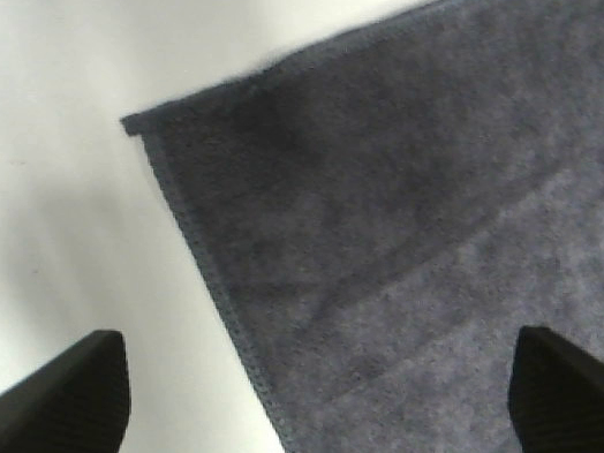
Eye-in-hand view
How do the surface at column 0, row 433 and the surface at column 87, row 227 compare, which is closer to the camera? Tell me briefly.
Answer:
The closer one is the surface at column 0, row 433.
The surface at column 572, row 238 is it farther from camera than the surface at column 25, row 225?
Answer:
yes
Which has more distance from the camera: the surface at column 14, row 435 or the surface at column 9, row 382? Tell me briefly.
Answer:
That would be the surface at column 9, row 382.
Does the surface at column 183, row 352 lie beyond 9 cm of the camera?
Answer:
yes
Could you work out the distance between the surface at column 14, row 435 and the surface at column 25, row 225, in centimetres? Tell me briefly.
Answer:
Estimated: 10.6 cm.
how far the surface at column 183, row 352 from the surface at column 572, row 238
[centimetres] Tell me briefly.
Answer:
roughly 15.1 cm
